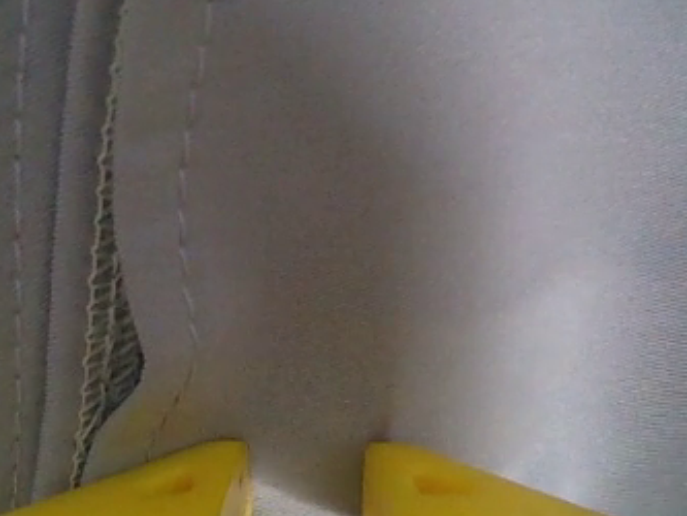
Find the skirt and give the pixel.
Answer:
(539, 95)

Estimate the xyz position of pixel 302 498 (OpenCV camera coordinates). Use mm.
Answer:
(-5, 28, 98)

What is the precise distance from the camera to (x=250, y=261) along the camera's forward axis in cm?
8.4

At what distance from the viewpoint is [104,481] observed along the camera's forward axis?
0.263 ft

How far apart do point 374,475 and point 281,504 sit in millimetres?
17

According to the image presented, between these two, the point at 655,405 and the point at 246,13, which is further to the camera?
the point at 655,405

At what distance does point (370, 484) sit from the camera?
88 millimetres

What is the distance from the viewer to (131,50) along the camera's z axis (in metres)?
0.07

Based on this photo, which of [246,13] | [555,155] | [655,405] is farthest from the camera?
[655,405]

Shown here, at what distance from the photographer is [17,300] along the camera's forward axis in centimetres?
7.6

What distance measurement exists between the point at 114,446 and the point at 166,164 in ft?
0.10

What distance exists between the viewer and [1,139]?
0.07 meters

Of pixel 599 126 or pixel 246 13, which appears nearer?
pixel 246 13

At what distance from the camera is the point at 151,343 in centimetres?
8.2

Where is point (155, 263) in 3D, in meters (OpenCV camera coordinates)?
(-0.018, 0.000, 0.079)

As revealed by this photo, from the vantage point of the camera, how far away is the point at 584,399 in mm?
116

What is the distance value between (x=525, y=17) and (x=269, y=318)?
0.137 feet
